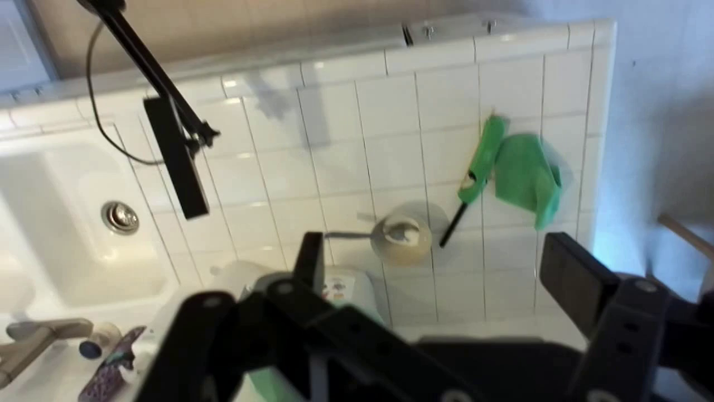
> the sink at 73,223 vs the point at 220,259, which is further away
The sink at 73,223.
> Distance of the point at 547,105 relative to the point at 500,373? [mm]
772 mm.
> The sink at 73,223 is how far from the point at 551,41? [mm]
1324 mm.
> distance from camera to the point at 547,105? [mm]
756 mm.
